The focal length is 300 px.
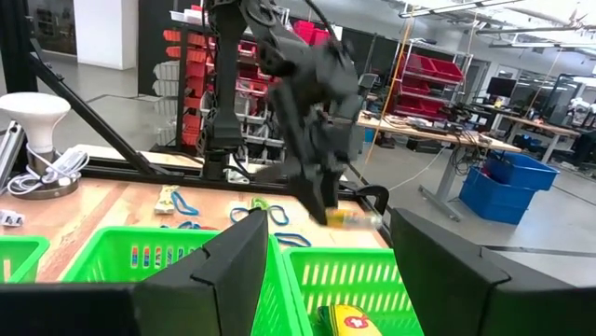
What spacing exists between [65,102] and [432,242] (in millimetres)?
669

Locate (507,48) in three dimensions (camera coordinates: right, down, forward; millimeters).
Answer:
(3411, -1981, 4844)

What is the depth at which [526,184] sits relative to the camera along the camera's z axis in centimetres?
285.1

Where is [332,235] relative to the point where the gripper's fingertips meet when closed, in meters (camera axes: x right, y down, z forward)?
(0.058, 0.116, 0.504)

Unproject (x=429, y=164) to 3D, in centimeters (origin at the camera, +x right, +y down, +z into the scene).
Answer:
(185.6, -6.8, 425.3)

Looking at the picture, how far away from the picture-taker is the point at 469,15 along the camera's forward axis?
189.16 inches

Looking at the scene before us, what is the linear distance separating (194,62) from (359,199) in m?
2.152

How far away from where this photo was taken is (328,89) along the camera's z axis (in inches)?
14.00

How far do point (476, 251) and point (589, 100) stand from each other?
6435 mm

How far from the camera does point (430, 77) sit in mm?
3838

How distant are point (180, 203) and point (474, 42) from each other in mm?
5728

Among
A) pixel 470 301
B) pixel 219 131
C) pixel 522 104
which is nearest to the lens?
pixel 470 301

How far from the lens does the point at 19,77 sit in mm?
539

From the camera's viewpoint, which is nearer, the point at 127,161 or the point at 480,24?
the point at 127,161

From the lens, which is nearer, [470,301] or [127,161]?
[470,301]

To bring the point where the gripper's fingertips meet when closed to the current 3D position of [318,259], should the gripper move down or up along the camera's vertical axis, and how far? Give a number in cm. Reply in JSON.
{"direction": "down", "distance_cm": 5.6}

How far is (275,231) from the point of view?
0.585 metres

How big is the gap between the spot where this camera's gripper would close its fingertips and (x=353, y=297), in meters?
0.188

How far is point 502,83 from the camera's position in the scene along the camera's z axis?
462.0cm

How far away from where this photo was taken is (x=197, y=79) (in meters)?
2.474

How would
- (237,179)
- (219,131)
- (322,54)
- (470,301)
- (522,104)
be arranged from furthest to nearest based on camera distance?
(522,104) → (237,179) → (219,131) → (322,54) → (470,301)

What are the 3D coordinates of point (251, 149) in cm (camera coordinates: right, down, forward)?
(-37.2, -15.4, 235.9)

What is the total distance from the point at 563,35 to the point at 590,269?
393.9 centimetres

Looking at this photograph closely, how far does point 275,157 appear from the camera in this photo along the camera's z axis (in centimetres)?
245.1

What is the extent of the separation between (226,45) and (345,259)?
1.629 feet

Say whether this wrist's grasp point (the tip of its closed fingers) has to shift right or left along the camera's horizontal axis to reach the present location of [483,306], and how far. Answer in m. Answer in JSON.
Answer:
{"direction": "right", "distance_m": 0.026}

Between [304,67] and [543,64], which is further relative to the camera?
[543,64]
